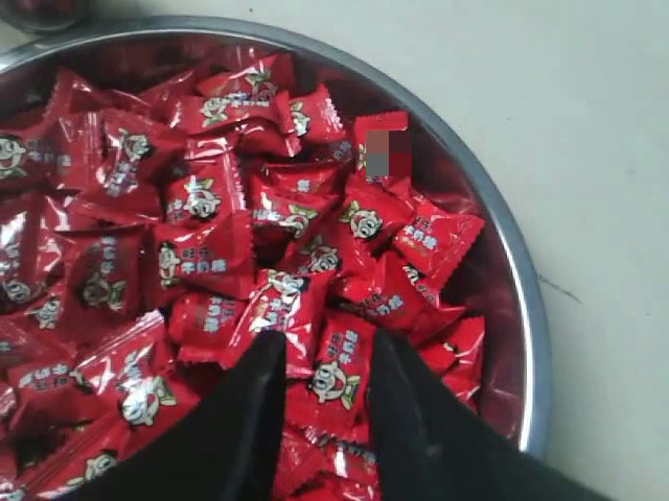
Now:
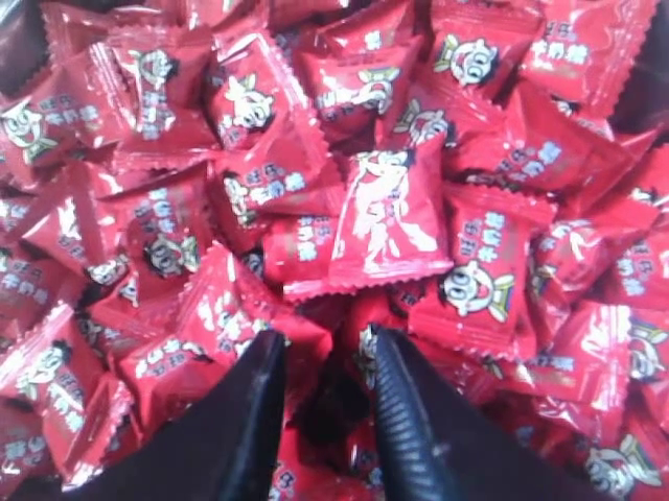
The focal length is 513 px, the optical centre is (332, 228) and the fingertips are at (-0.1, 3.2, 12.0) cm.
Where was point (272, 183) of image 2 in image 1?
[201, 261]
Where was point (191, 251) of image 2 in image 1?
[118, 293]
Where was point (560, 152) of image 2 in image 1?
[402, 304]
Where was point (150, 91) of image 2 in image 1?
[125, 161]
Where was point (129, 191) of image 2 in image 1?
[84, 231]
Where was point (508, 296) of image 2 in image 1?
[355, 391]
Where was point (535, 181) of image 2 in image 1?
[382, 318]
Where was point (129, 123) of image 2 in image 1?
[97, 179]
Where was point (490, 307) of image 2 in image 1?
[342, 397]
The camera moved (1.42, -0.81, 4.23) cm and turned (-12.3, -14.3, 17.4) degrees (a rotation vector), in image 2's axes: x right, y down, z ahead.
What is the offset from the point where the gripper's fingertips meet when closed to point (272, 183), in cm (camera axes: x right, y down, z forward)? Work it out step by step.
Same point in image 1: (201, 261)
Lens distortion: small
With the camera's turn undone = (201, 261) rotated by (12.3, 14.3, -17.4) degrees = (329, 170)
Disparity in x = 329 - 272 = 57 px
Pixels from centre = 329 - 332 = -3 px
Depth = (focal length * move right - pixels from centre * move ahead) / disparity = (513 * 1.42 - (-3) * 4.23) / 57 = (728.46 - (-12.69)) / 57 = 741.15 / 57 = 13.0 cm
Right of the camera = (x - centre x) * depth / focal length = (272 - 332) * 13.0 / 513 = -1.5 cm
Down from the camera = (y - centre y) * depth / focal length = (183 - 228) * 13.0 / 513 = -1.1 cm
From the fingertips = (right, down, depth) - fingertips = (-1.5, -1.1, 13.0) - (-0.1, 3.2, 12.0) = (-1.4, -4.3, 1.0) cm
Between the fingers? no
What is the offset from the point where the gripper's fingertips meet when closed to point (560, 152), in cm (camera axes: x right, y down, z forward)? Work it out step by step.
Same point in image 1: (402, 304)
Lens distortion: small, but there's too little parallax to triangulate reliably
Estimated depth: about 12.0 cm
Right of the camera = (x - centre x) * depth / focal length = (560 - 332) * 12.0 / 513 = 5.3 cm
Down from the camera = (y - centre y) * depth / focal length = (152 - 228) * 12.0 / 513 = -1.8 cm
From the fingertips = (right, down, depth) - fingertips = (5.3, -1.8, 12.0) - (-0.1, 3.2, 12.0) = (5.4, -5.0, 0.0) cm
Between the fingers? no
